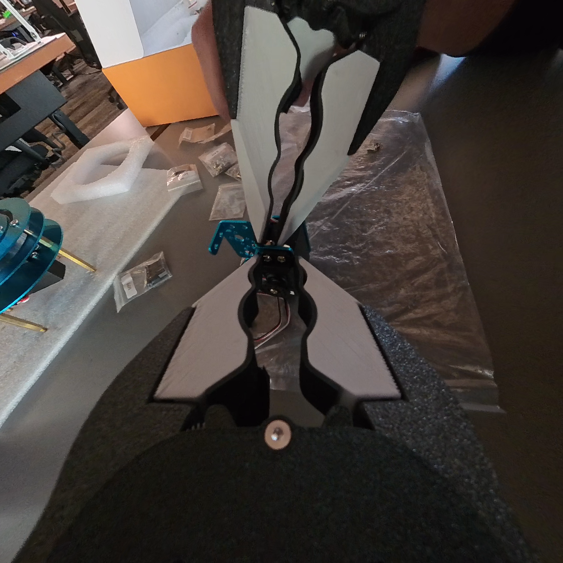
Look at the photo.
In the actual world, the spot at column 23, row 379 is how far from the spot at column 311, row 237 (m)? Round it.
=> approx. 0.28 m
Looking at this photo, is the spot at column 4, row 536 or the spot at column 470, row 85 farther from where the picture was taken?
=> the spot at column 470, row 85
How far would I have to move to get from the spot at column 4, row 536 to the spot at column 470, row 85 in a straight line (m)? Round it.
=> approx. 0.57 m
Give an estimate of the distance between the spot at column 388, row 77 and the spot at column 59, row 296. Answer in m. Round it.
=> approx. 0.34 m
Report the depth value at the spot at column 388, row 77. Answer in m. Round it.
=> approx. 0.12 m
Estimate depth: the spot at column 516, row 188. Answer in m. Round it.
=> approx. 0.19 m
